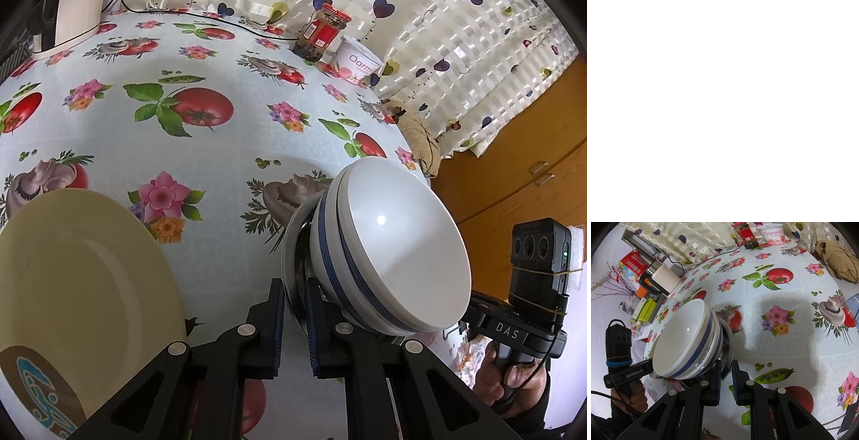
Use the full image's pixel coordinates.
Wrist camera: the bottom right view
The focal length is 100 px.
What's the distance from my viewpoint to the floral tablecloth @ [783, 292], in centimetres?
roughly 15.9 centimetres
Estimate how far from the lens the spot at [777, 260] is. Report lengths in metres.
roughly 0.201 metres
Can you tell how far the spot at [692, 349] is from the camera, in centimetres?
roughly 8.8 centimetres
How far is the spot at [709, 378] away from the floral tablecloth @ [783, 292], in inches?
roughly 7.4 inches
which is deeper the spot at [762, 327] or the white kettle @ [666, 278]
the white kettle @ [666, 278]
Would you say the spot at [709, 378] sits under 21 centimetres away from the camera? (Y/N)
Y
